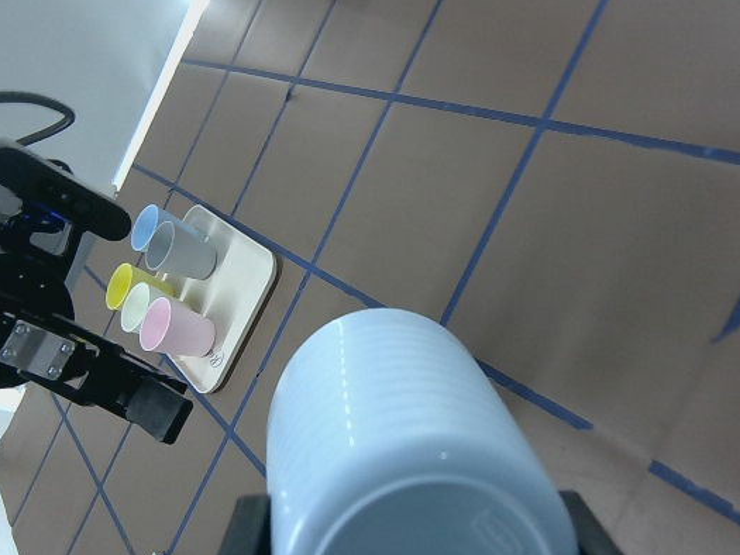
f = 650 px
Compute the depth of the spot at pixel column 508, row 47 in camera coordinates. (Unit: inches) Use a full sentence.
Relative to the camera, the spot at pixel column 508, row 47 sits at a depth of 28.0 inches.
What's the camera depth reading for the spot at pixel column 622, row 114 (inches)? Use a full sentence.
The spot at pixel column 622, row 114 has a depth from the camera of 23.1 inches.
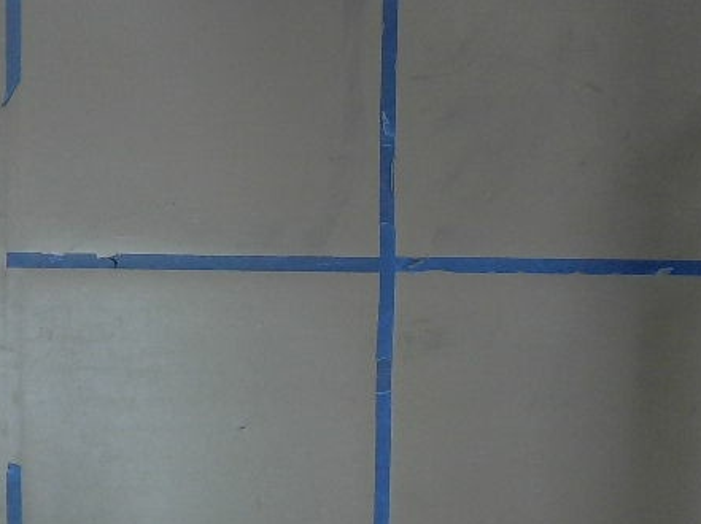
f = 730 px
Compute the depth of the spot at pixel column 46, row 286 in camera coordinates. (Unit: inches) Use a full sentence.
Relative to the camera, the spot at pixel column 46, row 286 sits at a depth of 18.9 inches.
What's the camera depth reading for the spot at pixel column 426, row 413 (inches)? Use a full sentence.
The spot at pixel column 426, row 413 has a depth from the camera of 19.1 inches.
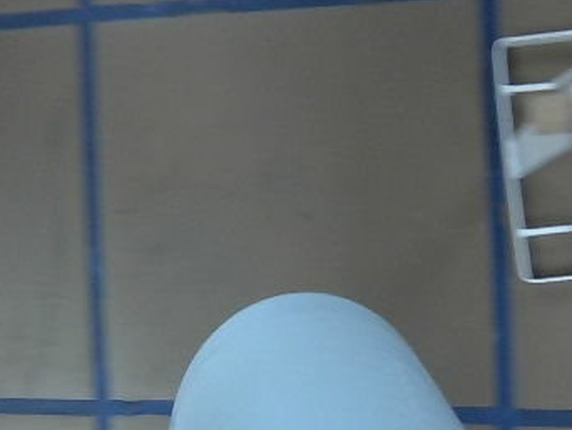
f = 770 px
Compute the depth of the spot at pixel column 526, row 139 in camera coordinates. (Unit: inches) Use a full sentence.
Relative to the camera, the spot at pixel column 526, row 139 sits at a depth of 16.9 inches.
What's the camera depth reading for the spot at pixel column 99, row 166 (inches)? Use a full sentence.
The spot at pixel column 99, row 166 has a depth from the camera of 18.7 inches.
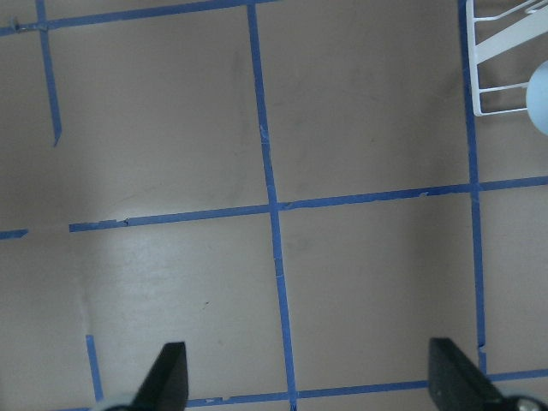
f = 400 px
Compute the depth of the spot at pixel column 60, row 342 in camera coordinates. (Unit: inches) Use a full sentence.
Relative to the camera, the spot at pixel column 60, row 342 sits at a depth of 19.7 inches.
What's the camera depth reading for the spot at pixel column 251, row 350 (inches)? Use a full sentence.
The spot at pixel column 251, row 350 has a depth from the camera of 19.5 inches.
